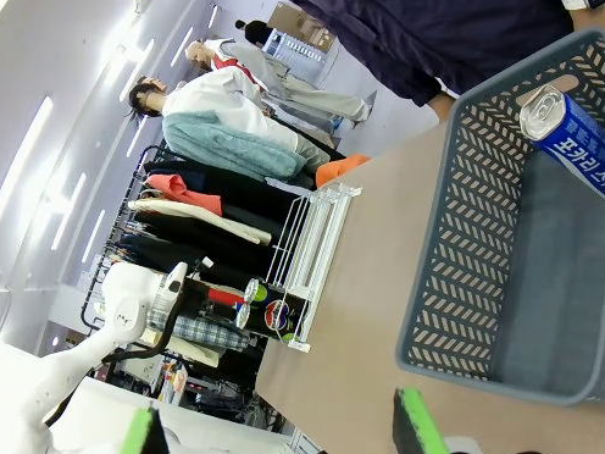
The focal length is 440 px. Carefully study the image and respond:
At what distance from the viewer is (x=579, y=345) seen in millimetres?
345

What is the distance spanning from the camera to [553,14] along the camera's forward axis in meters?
0.559

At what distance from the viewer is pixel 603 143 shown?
333 mm

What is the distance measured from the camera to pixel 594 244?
36.8cm

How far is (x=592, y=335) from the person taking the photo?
34.0cm

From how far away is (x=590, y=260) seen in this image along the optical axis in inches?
14.37

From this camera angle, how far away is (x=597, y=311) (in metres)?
0.344

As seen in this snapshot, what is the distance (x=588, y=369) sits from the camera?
0.331 meters
